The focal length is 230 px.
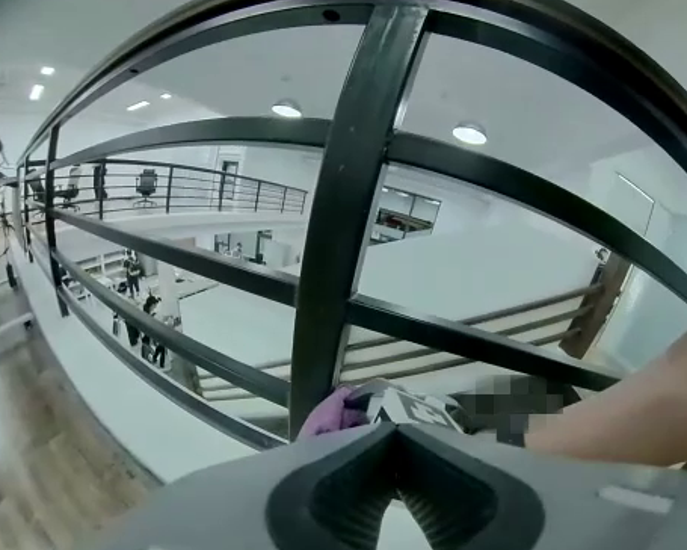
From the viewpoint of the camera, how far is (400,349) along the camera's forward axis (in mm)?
1706

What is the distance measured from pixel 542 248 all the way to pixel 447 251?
0.72m

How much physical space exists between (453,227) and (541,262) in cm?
566.5

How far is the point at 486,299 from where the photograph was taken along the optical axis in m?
1.43

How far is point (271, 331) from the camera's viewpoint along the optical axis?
6.933 feet

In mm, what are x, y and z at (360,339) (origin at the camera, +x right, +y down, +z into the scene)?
(128, 528, 1826)

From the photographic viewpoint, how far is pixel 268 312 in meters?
2.10

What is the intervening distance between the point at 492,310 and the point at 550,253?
616 mm

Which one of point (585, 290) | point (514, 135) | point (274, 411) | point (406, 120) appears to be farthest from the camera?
point (406, 120)

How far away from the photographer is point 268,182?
19.344 feet

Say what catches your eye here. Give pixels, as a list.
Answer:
- curved black handrail (586, 74)
- post (345, 204)
- cloth (331, 413)

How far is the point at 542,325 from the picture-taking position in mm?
1278

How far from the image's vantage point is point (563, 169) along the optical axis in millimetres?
2017

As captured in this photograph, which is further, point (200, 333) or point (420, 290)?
point (200, 333)

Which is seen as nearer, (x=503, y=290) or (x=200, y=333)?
(x=503, y=290)

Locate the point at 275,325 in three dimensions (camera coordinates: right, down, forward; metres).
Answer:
(-0.638, 0.454, 2.085)

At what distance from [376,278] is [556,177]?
10.227 feet

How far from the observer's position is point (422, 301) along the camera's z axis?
161.1cm
